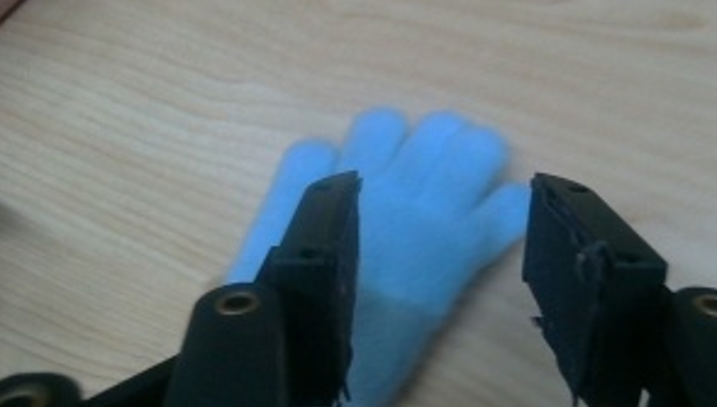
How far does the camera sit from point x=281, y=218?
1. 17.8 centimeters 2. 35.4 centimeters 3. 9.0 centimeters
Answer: 1. 17.8 centimeters
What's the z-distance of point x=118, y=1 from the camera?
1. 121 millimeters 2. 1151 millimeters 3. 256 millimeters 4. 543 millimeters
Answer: 3. 256 millimeters
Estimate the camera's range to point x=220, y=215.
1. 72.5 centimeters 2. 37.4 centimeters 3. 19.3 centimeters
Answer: 3. 19.3 centimeters
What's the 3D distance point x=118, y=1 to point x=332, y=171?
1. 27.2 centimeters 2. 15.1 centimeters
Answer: 2. 15.1 centimeters
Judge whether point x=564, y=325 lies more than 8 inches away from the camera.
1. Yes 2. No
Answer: 2. No
